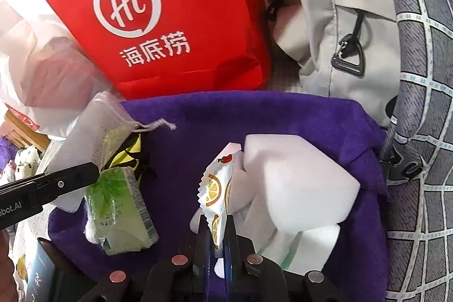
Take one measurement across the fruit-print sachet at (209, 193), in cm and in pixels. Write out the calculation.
Actual size ≈ 1.7 cm
Edge pixels: (198, 191), (229, 197)
Size in the image = √((229 − 198)² + (197 − 191)²) = 32 px
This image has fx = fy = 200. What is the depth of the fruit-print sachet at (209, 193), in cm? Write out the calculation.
Distance from the camera = focal length × actual size / size in the image = 200 × 1.7 / 32 = 10.6 cm
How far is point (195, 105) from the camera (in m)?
0.207
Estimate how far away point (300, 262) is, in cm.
10.2
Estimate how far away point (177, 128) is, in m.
0.225
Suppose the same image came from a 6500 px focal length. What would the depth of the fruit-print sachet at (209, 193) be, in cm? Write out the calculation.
Distance from the camera = focal length × actual size / size in the image = 6500 × 1.7 / 32 = 345.3 cm
